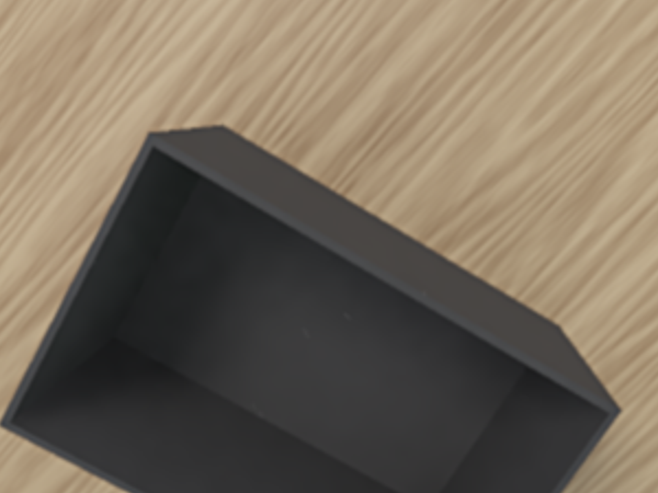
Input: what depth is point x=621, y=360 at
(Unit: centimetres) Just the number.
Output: 24.8
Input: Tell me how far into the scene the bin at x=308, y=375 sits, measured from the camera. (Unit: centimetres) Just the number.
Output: 25.8
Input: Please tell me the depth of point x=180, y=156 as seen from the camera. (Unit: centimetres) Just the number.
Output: 17.4
